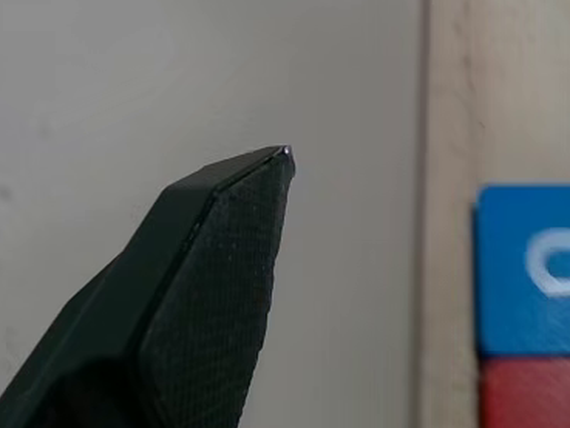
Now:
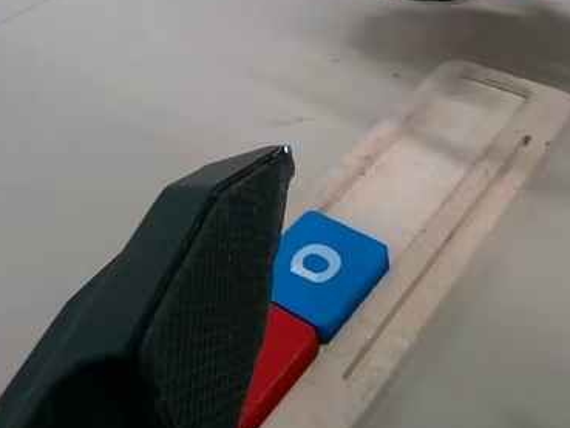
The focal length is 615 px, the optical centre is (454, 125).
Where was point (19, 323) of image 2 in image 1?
[254, 129]
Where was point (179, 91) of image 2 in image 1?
out of view
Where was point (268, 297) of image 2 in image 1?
on the gripper
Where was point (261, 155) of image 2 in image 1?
on the gripper
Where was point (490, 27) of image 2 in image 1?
out of view
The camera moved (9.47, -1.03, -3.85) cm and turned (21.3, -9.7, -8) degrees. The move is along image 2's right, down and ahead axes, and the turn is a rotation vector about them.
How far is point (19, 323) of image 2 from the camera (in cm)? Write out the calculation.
Match in image 1: (254, 129)
Lens distortion: too large to triangulate
Depth: about 16.3 cm
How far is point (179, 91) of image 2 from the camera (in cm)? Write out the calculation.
Match in image 1: out of view, so can't triangulate
Depth: about 24.7 cm
